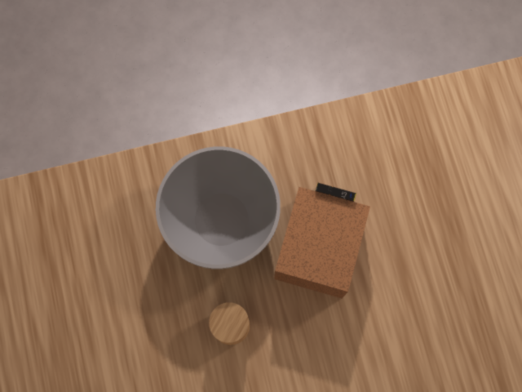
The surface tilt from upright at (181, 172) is 13°.
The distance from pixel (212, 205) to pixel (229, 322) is 15.7 cm.
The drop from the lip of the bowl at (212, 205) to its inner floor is 7.3 cm.
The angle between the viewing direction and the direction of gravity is 14°.
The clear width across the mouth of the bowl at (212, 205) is 13.6 cm.
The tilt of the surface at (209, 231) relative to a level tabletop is 0°.
